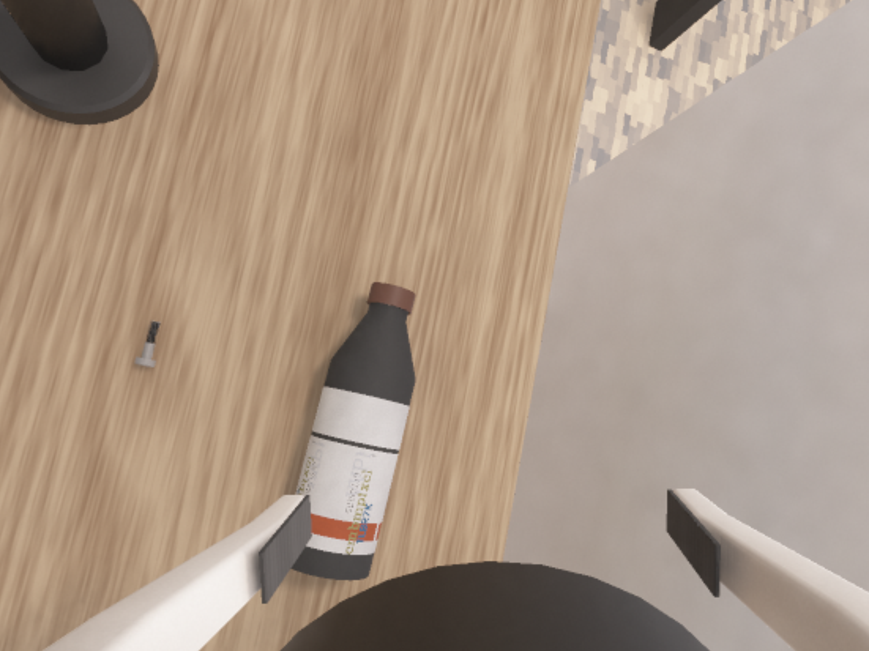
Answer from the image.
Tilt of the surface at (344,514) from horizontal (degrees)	0
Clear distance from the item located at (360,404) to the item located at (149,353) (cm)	10.2
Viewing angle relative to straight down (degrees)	16
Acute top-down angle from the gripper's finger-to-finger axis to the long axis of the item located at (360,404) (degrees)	76
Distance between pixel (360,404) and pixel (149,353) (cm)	13.4
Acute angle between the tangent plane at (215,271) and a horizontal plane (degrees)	0
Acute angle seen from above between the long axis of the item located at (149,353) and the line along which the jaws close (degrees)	78
